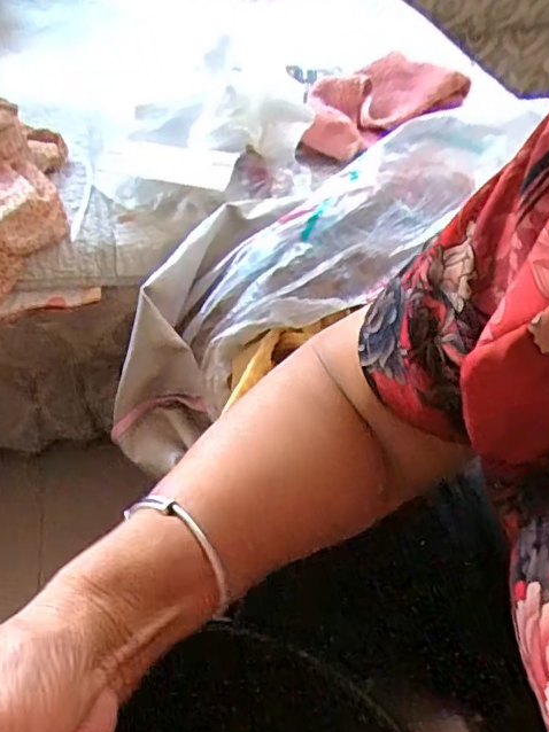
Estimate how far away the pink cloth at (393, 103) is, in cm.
75.8
